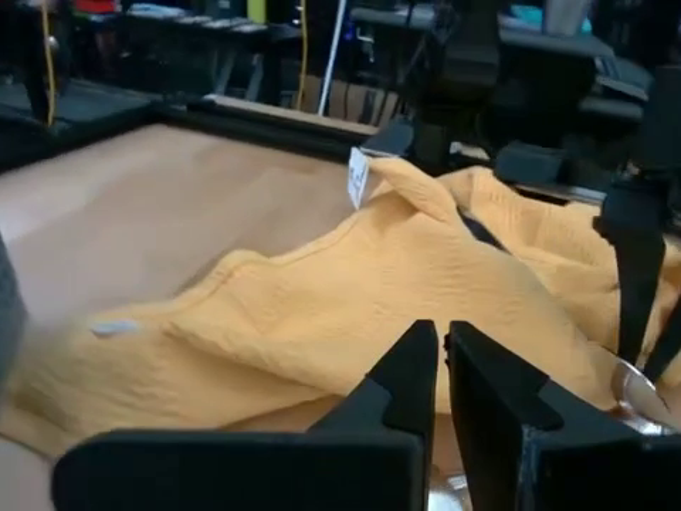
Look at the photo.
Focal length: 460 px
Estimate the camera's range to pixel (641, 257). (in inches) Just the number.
7.5

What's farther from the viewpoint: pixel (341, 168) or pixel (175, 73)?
pixel (175, 73)

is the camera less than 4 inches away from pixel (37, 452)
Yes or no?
no

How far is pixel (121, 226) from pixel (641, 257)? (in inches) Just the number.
14.7

